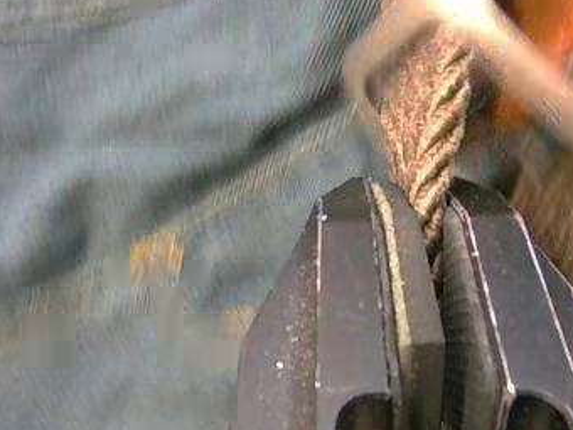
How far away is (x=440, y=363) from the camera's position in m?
0.065

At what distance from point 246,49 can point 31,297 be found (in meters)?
0.090

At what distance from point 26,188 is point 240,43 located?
0.233ft

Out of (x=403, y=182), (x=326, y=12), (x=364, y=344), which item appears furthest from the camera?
(x=326, y=12)

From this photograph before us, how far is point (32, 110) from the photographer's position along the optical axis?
0.624 feet

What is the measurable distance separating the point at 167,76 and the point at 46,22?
0.041 metres

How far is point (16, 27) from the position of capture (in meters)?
0.190

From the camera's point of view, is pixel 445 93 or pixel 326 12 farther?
pixel 326 12

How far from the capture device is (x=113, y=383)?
0.614 feet

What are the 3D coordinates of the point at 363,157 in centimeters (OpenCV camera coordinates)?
(1.8, -1.4, 15.8)

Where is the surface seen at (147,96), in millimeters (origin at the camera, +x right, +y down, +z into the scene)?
(-38, -32, 184)

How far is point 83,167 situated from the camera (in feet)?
0.608

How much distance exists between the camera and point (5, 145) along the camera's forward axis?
189 mm

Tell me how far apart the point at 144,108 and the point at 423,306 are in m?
0.133

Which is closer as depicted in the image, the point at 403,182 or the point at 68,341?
the point at 403,182

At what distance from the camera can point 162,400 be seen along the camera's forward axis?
0.600 ft

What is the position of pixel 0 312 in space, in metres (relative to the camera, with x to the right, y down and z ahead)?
(-0.078, 0.027, 0.191)

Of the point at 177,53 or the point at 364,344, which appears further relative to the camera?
the point at 177,53

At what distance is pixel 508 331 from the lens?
6.3cm

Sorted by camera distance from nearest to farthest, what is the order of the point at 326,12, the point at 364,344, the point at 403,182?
the point at 364,344 < the point at 403,182 < the point at 326,12

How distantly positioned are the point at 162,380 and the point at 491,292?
0.133 metres

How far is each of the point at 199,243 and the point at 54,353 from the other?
5.3cm

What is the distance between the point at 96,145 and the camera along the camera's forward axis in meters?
0.186
